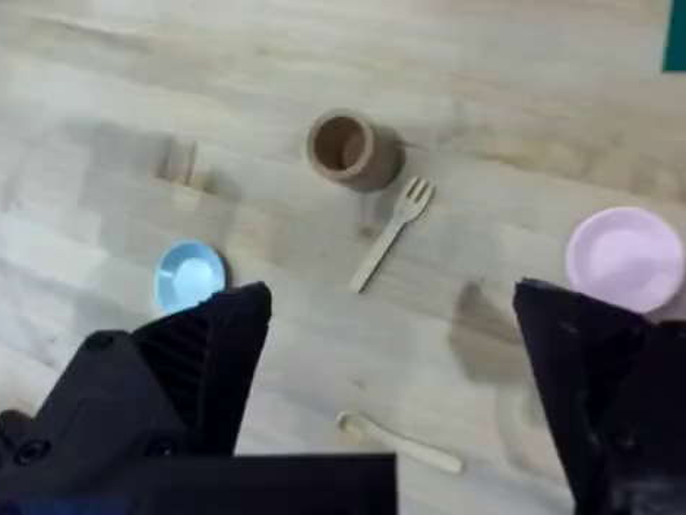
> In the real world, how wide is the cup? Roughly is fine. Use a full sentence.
The real-world width of the cup is close to 53 millimetres.
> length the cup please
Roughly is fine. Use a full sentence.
The overall length of the cup works out to 81 millimetres.
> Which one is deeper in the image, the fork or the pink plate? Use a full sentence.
Checking the pink plate against the fork, the farther from the camera turns out to be the fork.
